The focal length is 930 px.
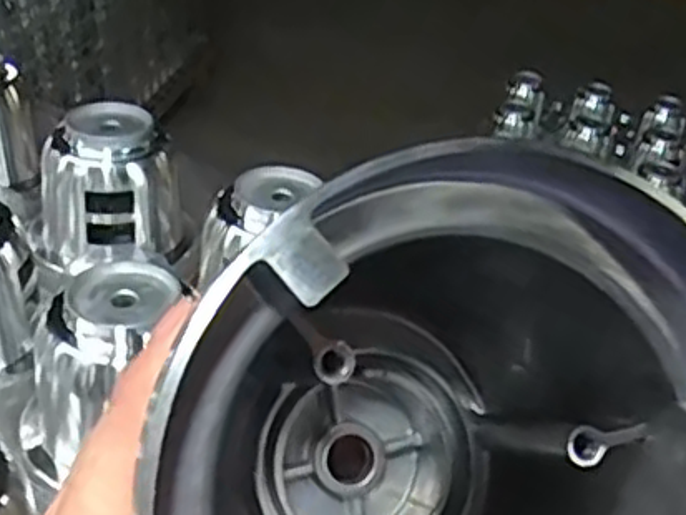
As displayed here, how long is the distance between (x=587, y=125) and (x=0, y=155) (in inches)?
44.82

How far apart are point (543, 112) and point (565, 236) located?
5.065 ft

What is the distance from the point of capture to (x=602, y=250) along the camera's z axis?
0.139 metres

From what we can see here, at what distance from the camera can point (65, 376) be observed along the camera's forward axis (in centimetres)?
35.8

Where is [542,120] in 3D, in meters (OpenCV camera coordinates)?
(0.344, -0.237, 1.627)

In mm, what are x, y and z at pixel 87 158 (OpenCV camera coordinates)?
(-131, -51, 475)

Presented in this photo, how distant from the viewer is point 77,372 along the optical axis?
353 millimetres

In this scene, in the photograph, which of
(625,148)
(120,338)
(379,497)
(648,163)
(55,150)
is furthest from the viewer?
(625,148)

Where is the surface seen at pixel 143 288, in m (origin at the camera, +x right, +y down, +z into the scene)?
(-0.080, 0.012, 0.374)

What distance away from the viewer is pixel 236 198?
438 millimetres

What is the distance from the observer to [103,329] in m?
0.354

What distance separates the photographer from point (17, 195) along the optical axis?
557 millimetres

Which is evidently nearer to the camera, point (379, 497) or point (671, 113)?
point (379, 497)

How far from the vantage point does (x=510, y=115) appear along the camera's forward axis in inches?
60.36

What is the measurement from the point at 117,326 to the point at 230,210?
101mm

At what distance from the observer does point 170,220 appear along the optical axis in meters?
0.517

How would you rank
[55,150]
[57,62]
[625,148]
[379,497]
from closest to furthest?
[379,497], [55,150], [625,148], [57,62]

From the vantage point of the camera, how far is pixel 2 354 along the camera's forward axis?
43.3cm

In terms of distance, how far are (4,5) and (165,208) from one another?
1499mm

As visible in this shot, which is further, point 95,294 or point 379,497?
point 95,294

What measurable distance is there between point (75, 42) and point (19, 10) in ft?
0.934

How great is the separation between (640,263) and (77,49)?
215.4 cm
